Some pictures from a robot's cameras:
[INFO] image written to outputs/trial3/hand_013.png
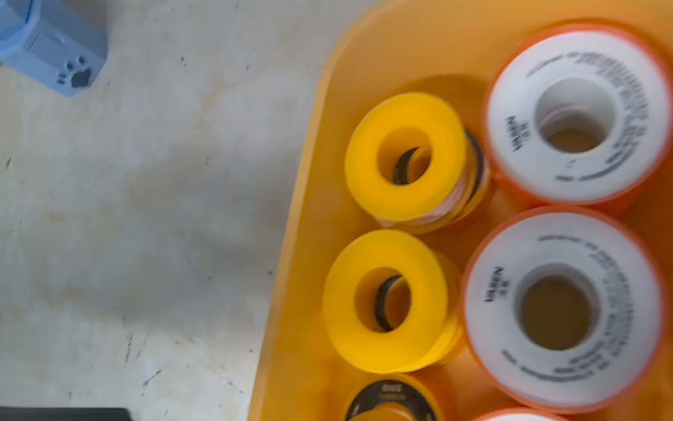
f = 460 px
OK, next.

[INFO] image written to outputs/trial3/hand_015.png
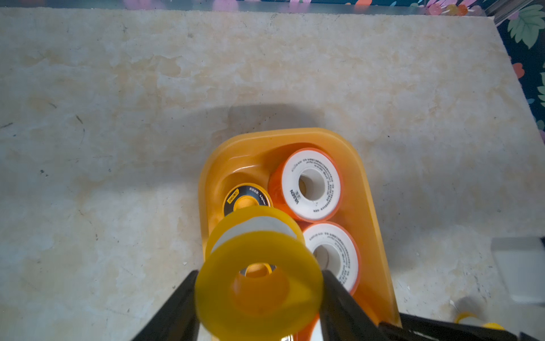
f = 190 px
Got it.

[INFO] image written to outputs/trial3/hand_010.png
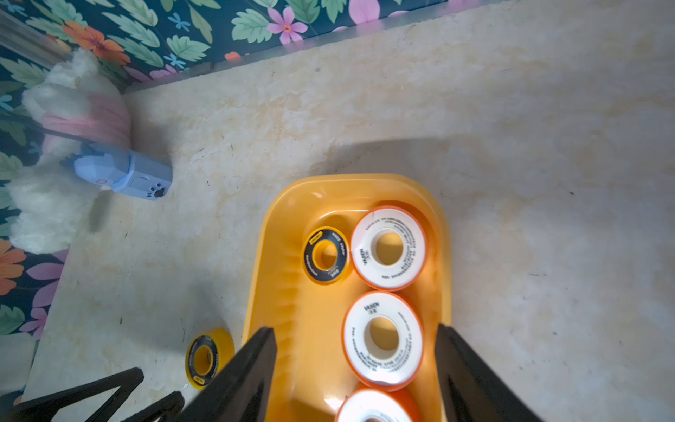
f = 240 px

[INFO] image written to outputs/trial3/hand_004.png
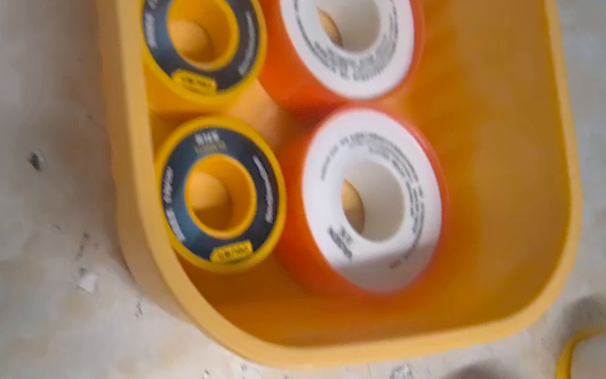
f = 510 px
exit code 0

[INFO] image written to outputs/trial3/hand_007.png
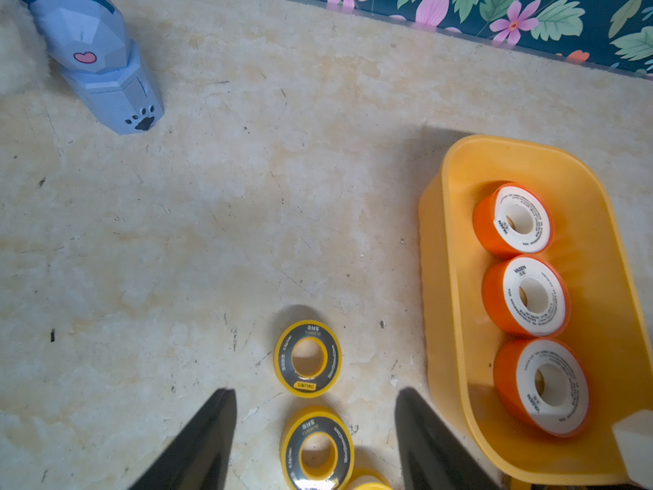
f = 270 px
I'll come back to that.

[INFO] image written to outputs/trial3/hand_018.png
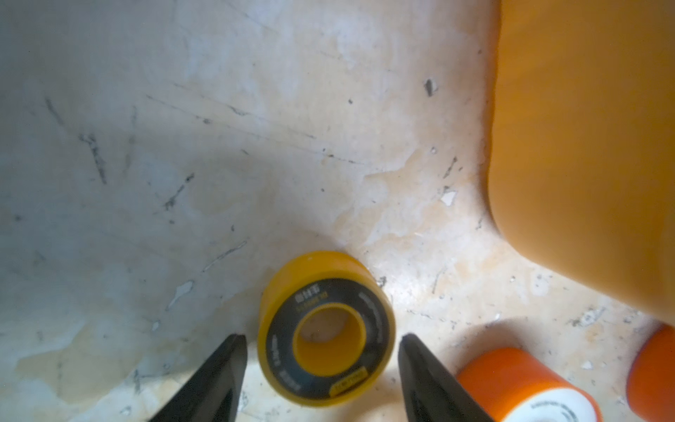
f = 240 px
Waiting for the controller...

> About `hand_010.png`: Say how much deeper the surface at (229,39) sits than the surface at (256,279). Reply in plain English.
Seen from the camera, the surface at (229,39) lies further off than the surface at (256,279) by about 170 mm.
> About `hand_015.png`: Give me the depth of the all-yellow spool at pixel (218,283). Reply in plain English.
The range from the camera to the all-yellow spool at pixel (218,283) is 75 mm.
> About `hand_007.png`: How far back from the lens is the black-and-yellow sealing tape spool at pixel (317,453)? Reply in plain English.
The distance between the camera and the black-and-yellow sealing tape spool at pixel (317,453) comes out to 213 mm.
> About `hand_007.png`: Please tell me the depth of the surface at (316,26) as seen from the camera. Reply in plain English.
The surface at (316,26) sits 345 mm from the camera.
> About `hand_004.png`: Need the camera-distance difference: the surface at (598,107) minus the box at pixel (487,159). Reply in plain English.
The extra depth of the surface at (598,107) over the box at pixel (487,159) is 124 mm.
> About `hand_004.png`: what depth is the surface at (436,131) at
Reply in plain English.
The camera sees the surface at (436,131) at a depth of 247 mm.
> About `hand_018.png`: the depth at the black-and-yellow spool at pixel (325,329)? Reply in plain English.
Along the camera's viewing axis, the black-and-yellow spool at pixel (325,329) is 107 mm out.
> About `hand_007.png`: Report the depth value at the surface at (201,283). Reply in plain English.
The depth of the surface at (201,283) is 234 mm.
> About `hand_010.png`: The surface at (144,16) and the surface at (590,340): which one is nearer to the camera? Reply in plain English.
Comparing the surface at (144,16) and the surface at (590,340), the smaller distance from the camera belongs to the surface at (590,340).
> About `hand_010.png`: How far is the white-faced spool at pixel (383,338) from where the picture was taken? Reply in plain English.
The estimated depth of the white-faced spool at pixel (383,338) from the camera is 218 mm.
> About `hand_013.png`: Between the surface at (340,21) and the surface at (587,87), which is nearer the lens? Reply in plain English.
In the depth comparison of the surface at (587,87) and the surface at (340,21), the closer one is the surface at (587,87).
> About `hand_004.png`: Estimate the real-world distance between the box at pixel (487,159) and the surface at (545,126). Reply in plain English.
The estimated distance from the surface at (545,126) to the box at pixel (487,159) is 21 mm.
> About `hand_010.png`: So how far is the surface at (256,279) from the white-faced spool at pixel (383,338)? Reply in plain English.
The surface at (256,279) and the white-faced spool at pixel (383,338) sit about 127 mm from each other.
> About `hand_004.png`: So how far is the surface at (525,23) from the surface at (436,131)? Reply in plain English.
The surface at (525,23) and the surface at (436,131) are 44 mm apart.
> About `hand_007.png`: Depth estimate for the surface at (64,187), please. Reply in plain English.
From where the picture was taken, the surface at (64,187) is about 237 mm away.
